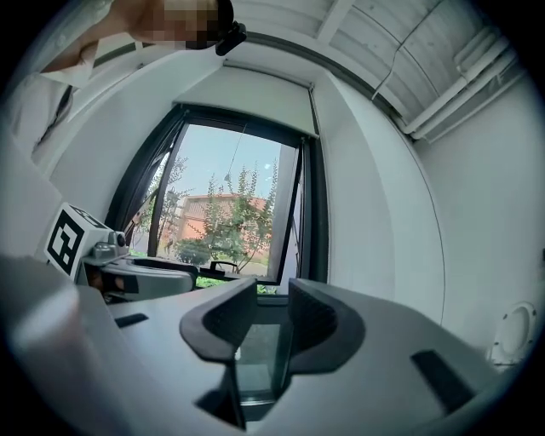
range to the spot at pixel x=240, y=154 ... 63.3 cm
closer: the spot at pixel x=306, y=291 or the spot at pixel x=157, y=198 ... The spot at pixel x=306, y=291
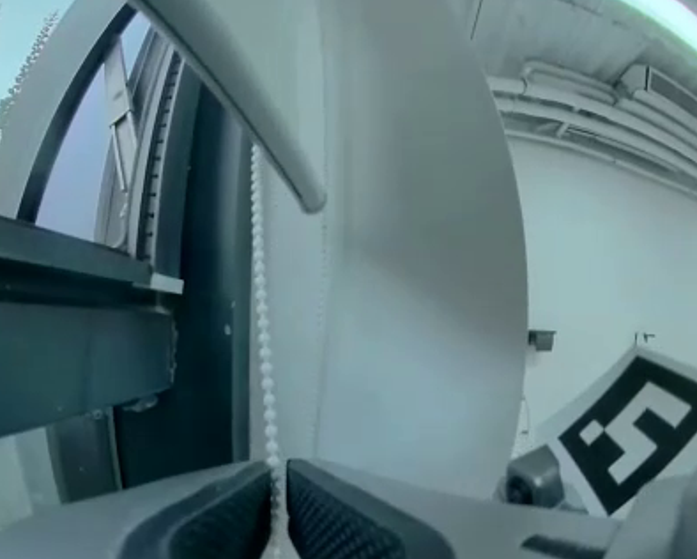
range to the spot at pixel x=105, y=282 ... 10.6 cm
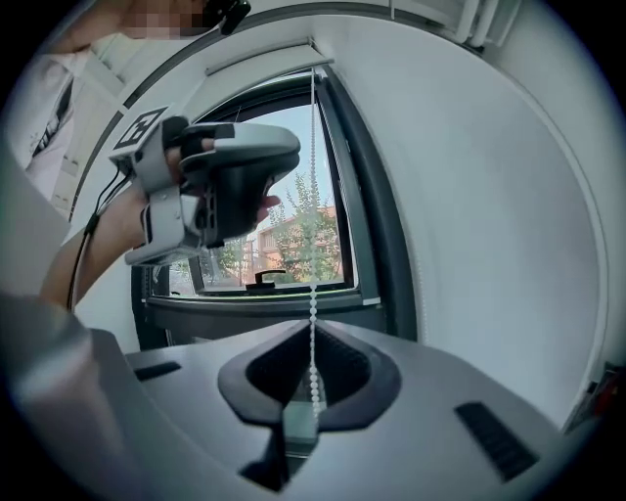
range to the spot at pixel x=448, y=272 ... 13.3 cm
